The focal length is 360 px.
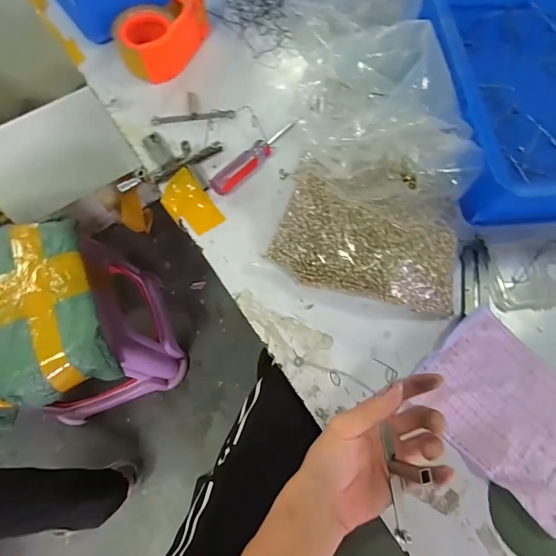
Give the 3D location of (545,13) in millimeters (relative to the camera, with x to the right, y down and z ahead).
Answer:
(432, -427, 588)

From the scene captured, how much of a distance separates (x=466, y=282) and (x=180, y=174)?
38.9 cm

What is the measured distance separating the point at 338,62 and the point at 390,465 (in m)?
0.464

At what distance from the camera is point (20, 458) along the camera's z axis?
1003 millimetres

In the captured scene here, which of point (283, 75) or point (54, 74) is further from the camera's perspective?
point (54, 74)

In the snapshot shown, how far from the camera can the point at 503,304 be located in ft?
1.431

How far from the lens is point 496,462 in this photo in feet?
1.247

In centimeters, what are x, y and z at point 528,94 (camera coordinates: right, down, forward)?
(37.9, -27.7, 55.2)

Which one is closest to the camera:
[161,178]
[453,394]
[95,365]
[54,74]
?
[453,394]

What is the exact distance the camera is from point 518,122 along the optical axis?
20.43 inches

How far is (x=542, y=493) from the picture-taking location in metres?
0.373

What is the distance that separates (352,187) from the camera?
421mm

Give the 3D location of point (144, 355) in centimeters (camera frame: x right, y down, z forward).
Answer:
(-35.9, 21.0, 98.1)

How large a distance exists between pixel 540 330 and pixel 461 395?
14.0 cm

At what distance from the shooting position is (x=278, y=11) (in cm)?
57.8

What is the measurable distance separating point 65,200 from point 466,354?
0.868m

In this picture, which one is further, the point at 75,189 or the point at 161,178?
the point at 75,189

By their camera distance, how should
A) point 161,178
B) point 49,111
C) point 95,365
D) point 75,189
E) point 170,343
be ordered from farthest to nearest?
point 170,343, point 75,189, point 49,111, point 95,365, point 161,178

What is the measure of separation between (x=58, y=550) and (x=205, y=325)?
0.665 m

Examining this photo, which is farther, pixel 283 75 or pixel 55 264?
pixel 55 264

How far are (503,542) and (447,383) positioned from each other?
0.511ft

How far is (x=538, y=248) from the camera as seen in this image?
18.19 inches

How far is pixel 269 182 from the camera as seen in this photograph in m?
0.493
